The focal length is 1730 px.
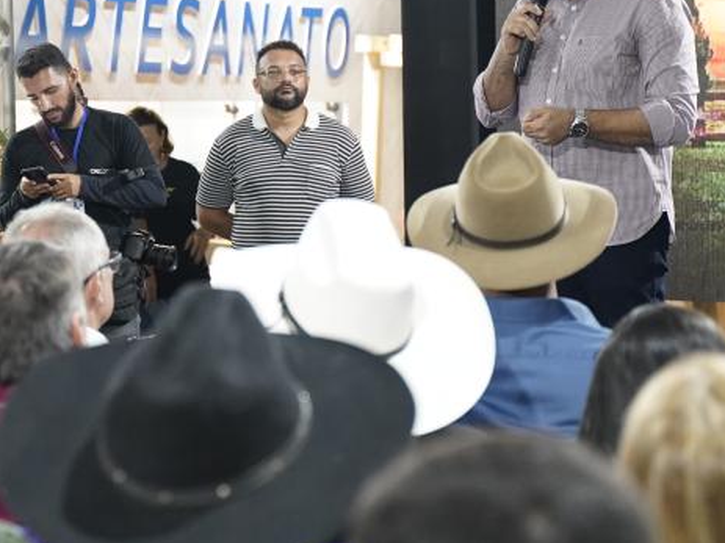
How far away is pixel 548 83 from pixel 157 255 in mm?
1533

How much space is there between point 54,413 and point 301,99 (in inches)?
170

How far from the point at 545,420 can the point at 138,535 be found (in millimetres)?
1361

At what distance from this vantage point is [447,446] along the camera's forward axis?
39.8 inches

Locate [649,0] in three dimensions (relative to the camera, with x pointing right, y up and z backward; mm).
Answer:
(784, 743, -4762)

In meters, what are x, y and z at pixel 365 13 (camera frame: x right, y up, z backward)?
(0.02, 1.74, -11.61)

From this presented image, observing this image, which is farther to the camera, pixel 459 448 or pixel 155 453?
pixel 155 453

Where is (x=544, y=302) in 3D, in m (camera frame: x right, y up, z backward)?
(0.31, -0.05, -3.01)

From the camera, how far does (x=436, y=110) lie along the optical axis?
6081 millimetres

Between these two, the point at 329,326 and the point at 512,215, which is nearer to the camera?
the point at 329,326

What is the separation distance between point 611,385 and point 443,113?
4011mm

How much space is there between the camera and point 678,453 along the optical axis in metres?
1.34

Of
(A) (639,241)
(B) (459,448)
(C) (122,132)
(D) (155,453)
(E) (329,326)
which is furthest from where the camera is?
(C) (122,132)

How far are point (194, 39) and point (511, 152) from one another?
21.2ft

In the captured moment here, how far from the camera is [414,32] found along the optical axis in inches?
239

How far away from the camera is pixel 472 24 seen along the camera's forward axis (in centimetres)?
603

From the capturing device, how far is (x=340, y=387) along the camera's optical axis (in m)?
1.75

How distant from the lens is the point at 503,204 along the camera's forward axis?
3.23 meters

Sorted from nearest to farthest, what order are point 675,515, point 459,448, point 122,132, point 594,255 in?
point 459,448 < point 675,515 < point 594,255 < point 122,132

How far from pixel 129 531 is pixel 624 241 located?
131 inches

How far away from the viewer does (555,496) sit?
95cm

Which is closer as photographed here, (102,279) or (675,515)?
(675,515)

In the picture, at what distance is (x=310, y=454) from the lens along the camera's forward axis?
1.65 meters
